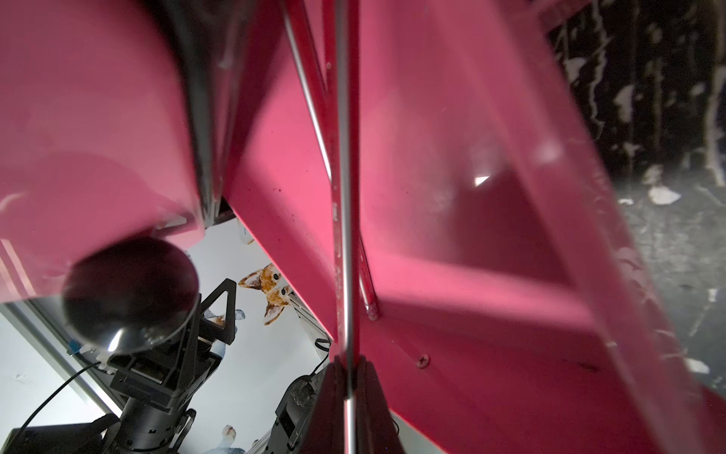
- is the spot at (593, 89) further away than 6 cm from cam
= yep
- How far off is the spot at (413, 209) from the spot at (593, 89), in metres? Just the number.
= 0.075
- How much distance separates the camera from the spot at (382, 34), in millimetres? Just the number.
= 70
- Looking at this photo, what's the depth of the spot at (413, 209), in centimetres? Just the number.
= 10.4
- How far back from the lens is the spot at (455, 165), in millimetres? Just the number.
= 81
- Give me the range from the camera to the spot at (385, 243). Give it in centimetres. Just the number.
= 12.9
